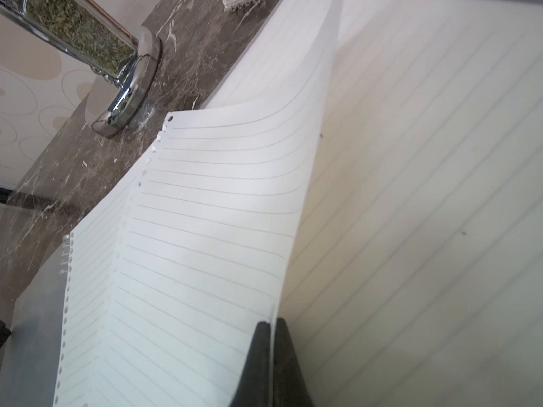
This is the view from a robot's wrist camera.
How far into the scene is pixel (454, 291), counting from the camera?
7.5 centimeters

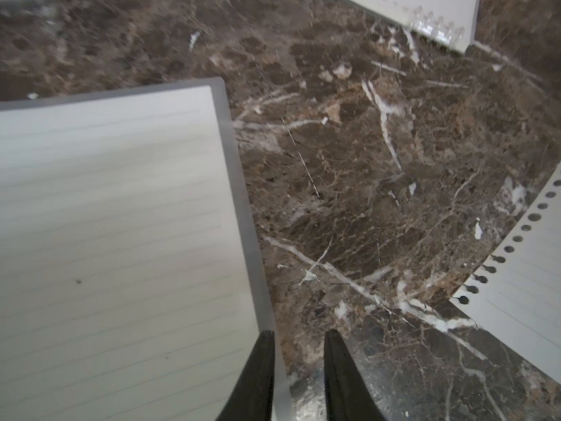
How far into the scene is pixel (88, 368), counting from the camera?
12.1 centimeters

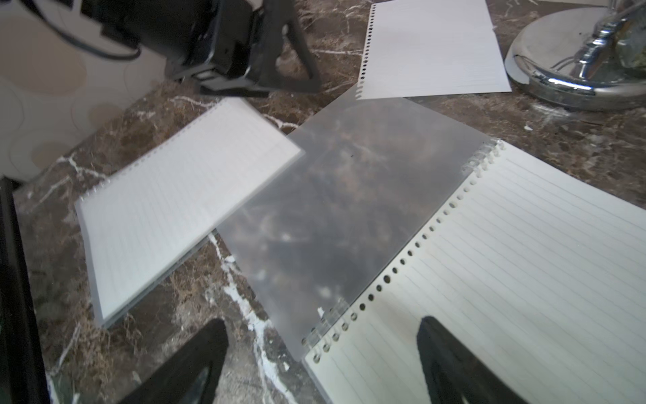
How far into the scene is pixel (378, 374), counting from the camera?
15.5 centimeters

